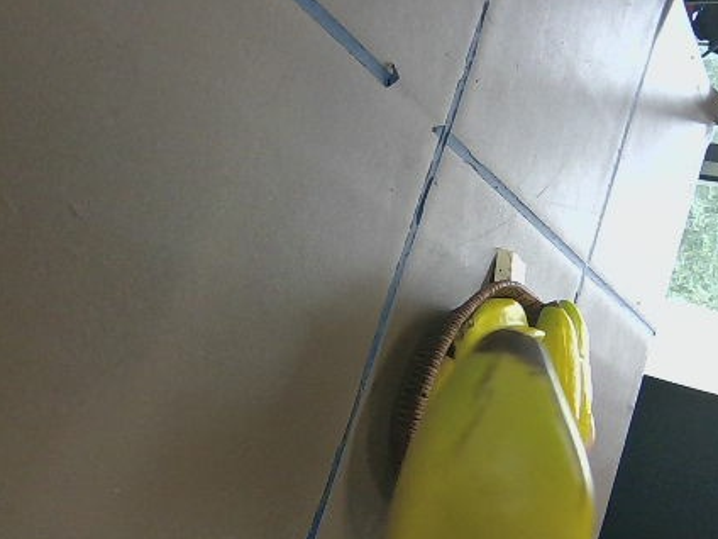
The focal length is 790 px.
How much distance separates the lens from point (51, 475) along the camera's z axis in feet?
1.251

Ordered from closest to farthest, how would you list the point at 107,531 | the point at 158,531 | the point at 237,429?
the point at 107,531
the point at 158,531
the point at 237,429

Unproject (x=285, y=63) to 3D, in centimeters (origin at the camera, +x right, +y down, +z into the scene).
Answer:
(-4.3, -11.9, 45.1)

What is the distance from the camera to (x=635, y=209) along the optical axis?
1067mm

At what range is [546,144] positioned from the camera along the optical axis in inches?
30.56

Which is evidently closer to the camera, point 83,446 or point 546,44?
point 83,446

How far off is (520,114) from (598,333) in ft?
1.387

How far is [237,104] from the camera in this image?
428 mm

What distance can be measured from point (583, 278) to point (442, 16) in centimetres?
47.0

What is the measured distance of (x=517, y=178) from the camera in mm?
740

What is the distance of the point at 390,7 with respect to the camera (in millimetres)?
522

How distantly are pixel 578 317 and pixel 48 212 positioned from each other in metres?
0.522

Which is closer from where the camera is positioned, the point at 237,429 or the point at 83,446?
the point at 83,446

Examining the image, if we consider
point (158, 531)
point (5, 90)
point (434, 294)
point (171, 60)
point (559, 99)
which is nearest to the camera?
point (5, 90)

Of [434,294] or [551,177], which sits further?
[551,177]

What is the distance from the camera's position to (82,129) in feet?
1.159

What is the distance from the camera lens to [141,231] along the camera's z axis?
1.289 feet

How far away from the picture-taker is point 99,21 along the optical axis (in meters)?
0.347

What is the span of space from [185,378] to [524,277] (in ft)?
1.452

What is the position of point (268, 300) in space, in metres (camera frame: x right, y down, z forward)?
(-0.056, 0.019, 0.485)

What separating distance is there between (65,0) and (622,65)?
73.4 centimetres

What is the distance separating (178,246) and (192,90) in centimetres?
8.2

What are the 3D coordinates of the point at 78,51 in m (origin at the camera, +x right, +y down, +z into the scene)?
(-0.124, -0.096, 0.343)
